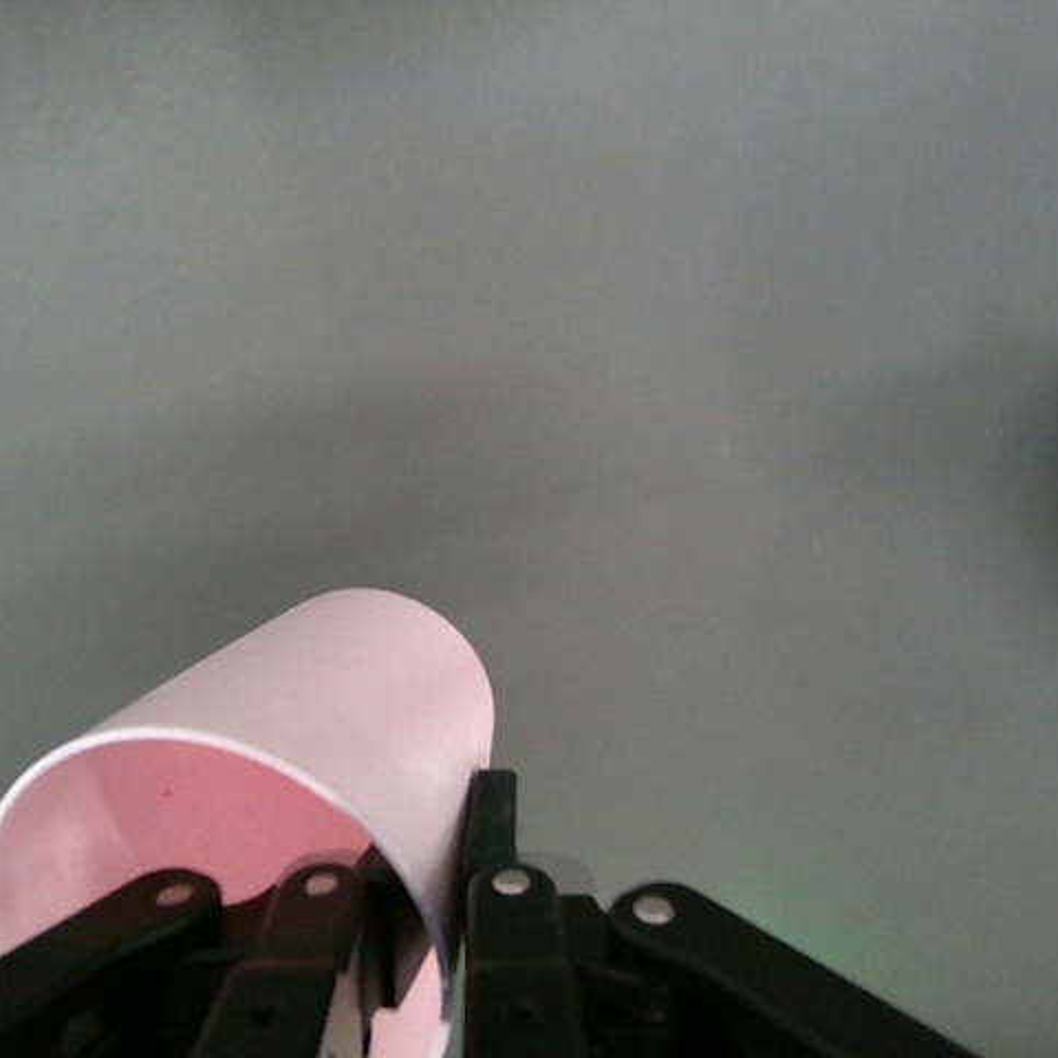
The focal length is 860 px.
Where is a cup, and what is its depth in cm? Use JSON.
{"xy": [261, 748], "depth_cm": 12.0}
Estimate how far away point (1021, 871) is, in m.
0.625
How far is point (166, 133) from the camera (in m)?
0.416
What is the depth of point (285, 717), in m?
0.128
